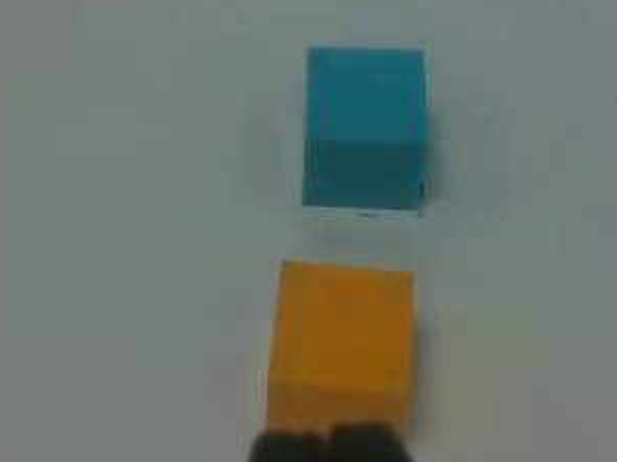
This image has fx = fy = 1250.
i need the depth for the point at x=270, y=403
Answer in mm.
368 millimetres from the camera.
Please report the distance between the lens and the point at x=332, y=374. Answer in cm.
It's 35.7 centimetres away.
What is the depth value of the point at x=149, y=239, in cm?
Looks like 42.1 centimetres.
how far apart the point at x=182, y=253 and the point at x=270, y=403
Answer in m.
About 0.074 metres.
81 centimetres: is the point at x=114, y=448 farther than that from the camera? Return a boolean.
False
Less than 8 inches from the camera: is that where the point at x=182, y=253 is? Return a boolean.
False
